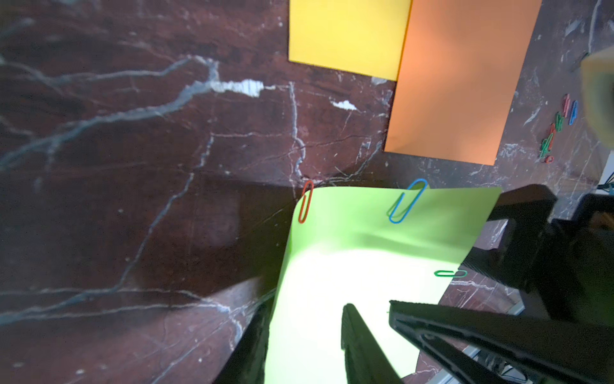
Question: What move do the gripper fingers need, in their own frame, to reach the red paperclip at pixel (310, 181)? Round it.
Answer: right 0 centimetres; up 4 centimetres; forward 4 centimetres

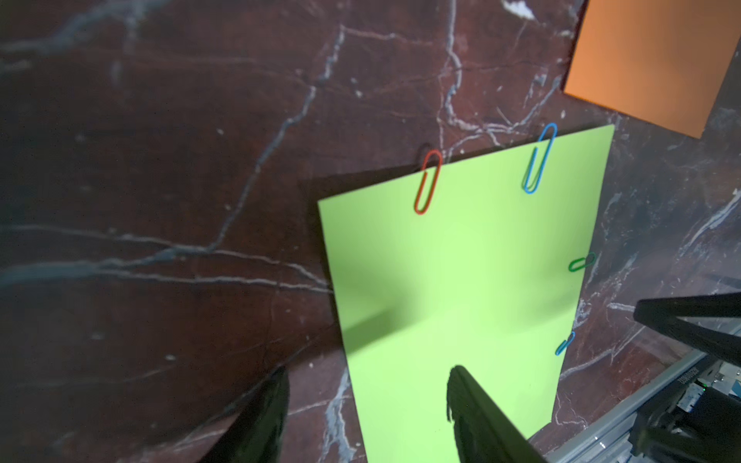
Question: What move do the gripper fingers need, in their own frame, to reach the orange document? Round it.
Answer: right 14 centimetres; up 10 centimetres; forward 9 centimetres

